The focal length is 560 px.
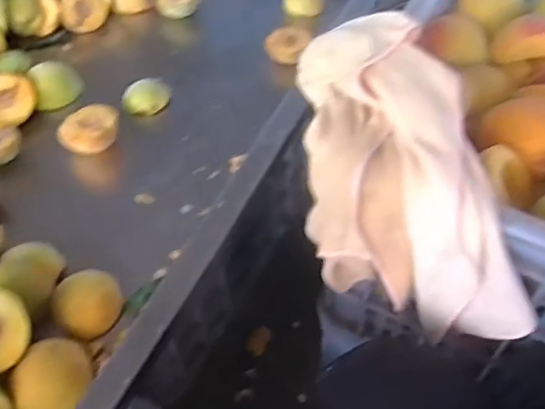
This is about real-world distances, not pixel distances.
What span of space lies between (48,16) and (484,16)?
53.9 centimetres

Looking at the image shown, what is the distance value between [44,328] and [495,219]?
378mm

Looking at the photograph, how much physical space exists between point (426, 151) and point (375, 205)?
49 millimetres

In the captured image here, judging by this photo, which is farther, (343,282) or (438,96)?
(343,282)

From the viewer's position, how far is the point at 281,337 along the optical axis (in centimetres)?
90.5

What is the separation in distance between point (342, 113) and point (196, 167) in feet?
0.77

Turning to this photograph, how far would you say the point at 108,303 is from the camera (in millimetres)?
483

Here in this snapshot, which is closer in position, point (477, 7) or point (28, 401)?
point (28, 401)

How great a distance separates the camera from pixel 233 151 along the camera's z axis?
2.008 ft

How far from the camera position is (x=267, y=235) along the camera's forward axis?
2.838 feet

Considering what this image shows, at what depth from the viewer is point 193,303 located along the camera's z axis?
78.2 cm

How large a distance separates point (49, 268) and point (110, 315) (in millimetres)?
75

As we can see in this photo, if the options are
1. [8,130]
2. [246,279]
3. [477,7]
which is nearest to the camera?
[477,7]

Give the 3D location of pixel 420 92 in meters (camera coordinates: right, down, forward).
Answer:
(0.104, -0.079, 0.392)

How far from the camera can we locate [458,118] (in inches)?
14.93

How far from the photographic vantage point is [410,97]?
0.39 meters

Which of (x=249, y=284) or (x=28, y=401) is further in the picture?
(x=249, y=284)

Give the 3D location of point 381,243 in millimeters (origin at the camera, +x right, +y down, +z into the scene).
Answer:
(78, 28, 403)

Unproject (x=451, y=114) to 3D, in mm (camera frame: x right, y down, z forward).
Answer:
(122, -61, 382)

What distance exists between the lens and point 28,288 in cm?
48.5

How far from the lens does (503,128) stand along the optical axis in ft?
1.48

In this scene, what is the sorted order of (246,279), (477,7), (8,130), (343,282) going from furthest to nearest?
(246,279) > (8,130) > (477,7) > (343,282)

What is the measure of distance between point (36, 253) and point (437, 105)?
365 millimetres
